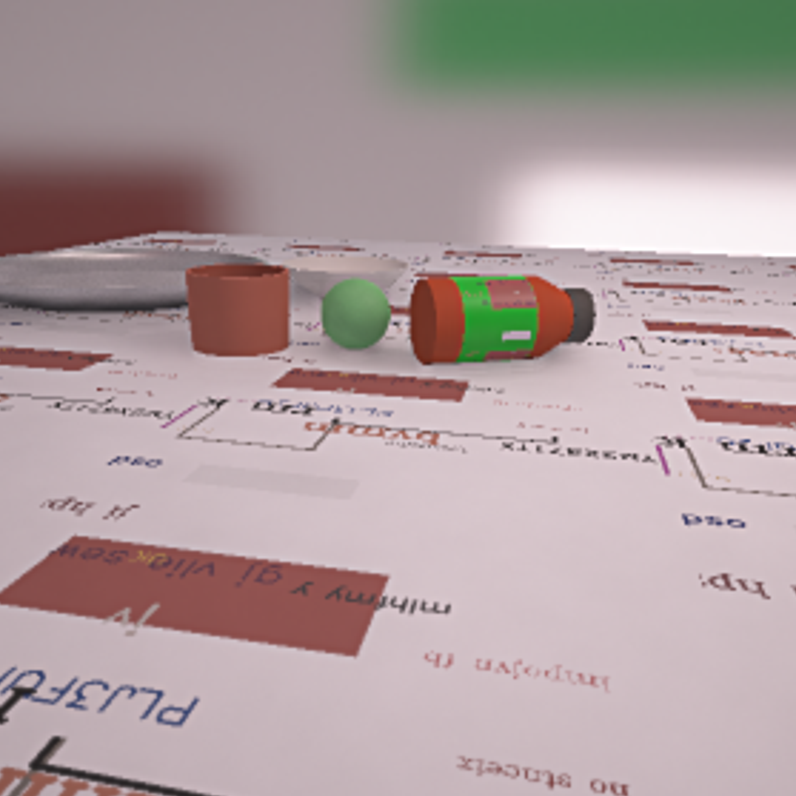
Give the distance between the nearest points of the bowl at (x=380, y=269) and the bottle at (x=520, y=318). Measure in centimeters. 14.3
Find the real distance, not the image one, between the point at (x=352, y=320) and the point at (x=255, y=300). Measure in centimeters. 5.3
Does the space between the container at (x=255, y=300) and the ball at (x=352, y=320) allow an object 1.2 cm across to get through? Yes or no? Yes
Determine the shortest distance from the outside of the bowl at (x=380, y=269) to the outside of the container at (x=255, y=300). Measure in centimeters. 10.4
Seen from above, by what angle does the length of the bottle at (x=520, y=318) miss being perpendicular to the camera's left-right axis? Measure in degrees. 73
